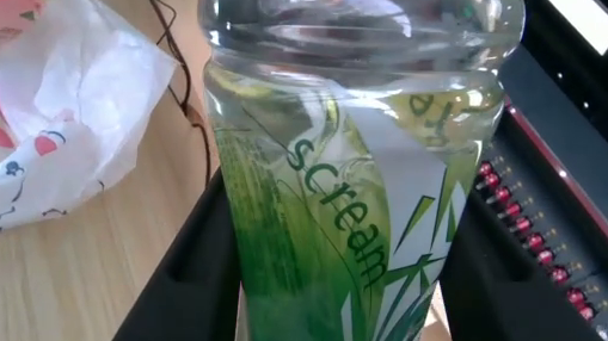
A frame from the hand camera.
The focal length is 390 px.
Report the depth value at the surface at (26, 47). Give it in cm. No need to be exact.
roughly 22 centimeters

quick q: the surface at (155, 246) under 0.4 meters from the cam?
yep

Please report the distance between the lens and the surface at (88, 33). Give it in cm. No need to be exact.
roughly 23 centimeters

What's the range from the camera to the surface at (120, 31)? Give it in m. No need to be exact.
roughly 0.24 meters

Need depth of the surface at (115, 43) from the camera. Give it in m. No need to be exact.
roughly 0.23 meters

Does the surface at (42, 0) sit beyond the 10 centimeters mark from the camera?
yep

